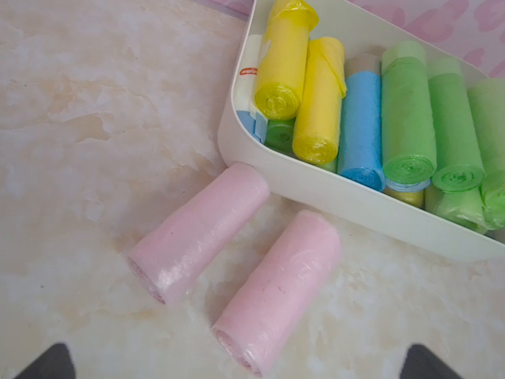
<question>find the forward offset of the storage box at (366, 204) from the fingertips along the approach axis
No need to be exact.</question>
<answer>For the fingertips to be even with the storage box at (366, 204), the arm must advance 0.21 meters.</answer>
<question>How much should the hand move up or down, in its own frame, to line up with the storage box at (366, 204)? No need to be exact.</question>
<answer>The up/down offset of the storage box at (366, 204) from the tool axis, in the gripper frame, is 0.08 meters down.</answer>
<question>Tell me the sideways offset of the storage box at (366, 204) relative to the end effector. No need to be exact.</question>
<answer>The sideways correction needed to align the end effector with the storage box at (366, 204) is 0.12 meters to the right.</answer>
